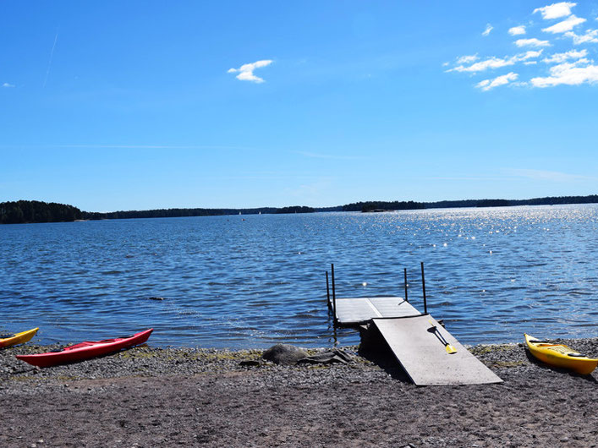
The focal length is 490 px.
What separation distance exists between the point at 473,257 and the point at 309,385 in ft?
141

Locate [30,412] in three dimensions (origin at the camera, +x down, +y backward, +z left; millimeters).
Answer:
(4440, -11524, 6341)

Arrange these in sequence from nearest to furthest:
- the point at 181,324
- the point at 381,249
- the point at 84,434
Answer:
the point at 84,434 < the point at 181,324 < the point at 381,249

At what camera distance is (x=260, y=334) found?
2144 centimetres

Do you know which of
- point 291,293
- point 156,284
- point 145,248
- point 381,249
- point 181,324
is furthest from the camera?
point 145,248

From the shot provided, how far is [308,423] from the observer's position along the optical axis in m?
10.4

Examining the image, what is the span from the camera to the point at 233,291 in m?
33.3

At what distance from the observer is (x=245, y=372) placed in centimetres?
1498

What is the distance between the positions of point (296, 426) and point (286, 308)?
16.9 meters

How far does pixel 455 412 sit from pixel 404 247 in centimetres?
5867

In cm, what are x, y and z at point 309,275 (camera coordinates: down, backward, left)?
(422, -4038, -83)

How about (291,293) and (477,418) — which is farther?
(291,293)

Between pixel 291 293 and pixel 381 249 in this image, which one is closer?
pixel 291 293

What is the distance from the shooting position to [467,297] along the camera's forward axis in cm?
2881

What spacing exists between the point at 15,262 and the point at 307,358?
179 ft

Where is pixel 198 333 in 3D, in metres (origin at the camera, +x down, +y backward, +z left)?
(4.91, -21.97, 4.51)

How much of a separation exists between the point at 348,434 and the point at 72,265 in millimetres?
49986

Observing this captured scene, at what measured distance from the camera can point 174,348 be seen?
1908 centimetres

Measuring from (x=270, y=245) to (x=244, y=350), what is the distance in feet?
197

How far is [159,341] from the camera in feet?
67.6

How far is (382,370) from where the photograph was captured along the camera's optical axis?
47.8 ft

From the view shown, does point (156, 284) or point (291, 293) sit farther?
point (156, 284)

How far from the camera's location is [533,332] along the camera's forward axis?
66.6 ft
